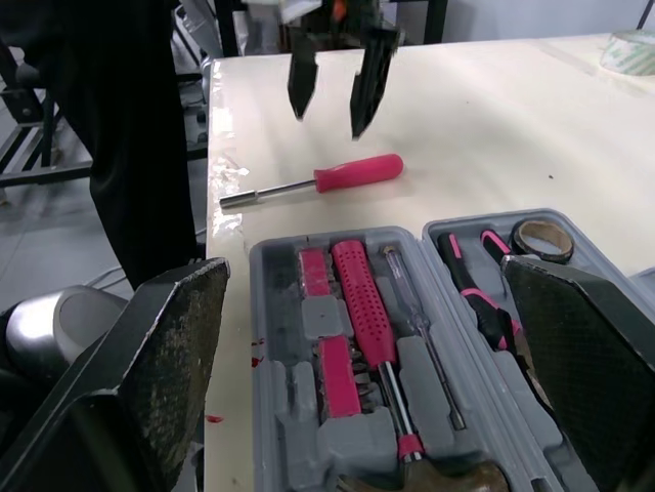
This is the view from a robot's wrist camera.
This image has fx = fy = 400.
- Estimate how far from the lens point (332, 18) is. Answer in mm. Return JSON.
- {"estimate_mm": 286}
- Point (251, 421) closer than 110 millimetres to the lens? Return JSON.
- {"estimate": false}
- Estimate the true distance between point (332, 18) and point (457, 288). Answer in mm. Return JSON.
- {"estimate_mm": 210}
- Along the viewing direction, how far away is point (457, 288), in mm? Return JSON.
- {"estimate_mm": 262}
- Using depth, how far is point (244, 220) from point (441, 434), in mm? Return JSON.
- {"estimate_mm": 228}
